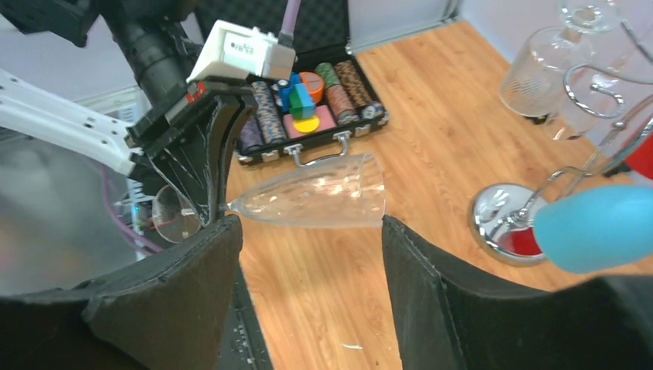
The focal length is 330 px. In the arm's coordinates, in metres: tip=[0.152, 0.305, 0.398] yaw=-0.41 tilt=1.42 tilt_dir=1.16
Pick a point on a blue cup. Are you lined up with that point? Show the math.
Blue cup: at (592, 229)
Going straight down, the gripper lands at: (318, 332)
Error right in the image ≈ 0.251 m
Error up in the image ≈ 0.058 m
Image right, in the arm's axes = (cos(yaw), sin(yaw)) = (cos(-0.41), sin(-0.41)) = (0.917, -0.399)
Image up, in the arm's axes = (-sin(yaw), cos(yaw)) = (0.399, 0.917)
Move = error right × image right + error up × image up = 0.251 × (0.917, -0.399) + 0.058 × (0.399, 0.917) = (0.253, -0.047) m
Goal = tip + move = (0.152, 0.305) + (0.253, -0.047) = (0.405, 0.258) m
Length of the move = √(0.253² + (-0.047)²) = 0.257 m
Lined up (within 0.02 m)? 0.257 ≥ 0.02, so no
